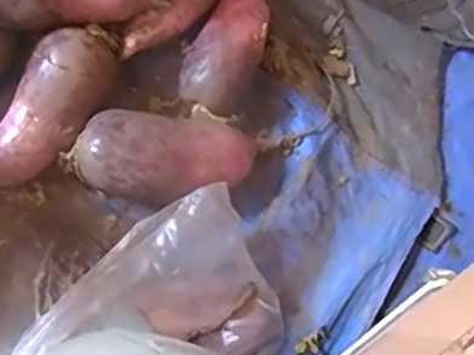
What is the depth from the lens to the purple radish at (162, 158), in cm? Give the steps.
Opposite edges: (70, 152), (253, 164)
Physical size across the line of sight ≈ 17.0 cm
Size in the image = √((253 − 70)² + (164 − 152)²) = 183 px
Focal length ≈ 680 px
Distance = focal length × physical size ÷ size in the image = 680 × 17.0 ÷ 183 = 63.2 cm
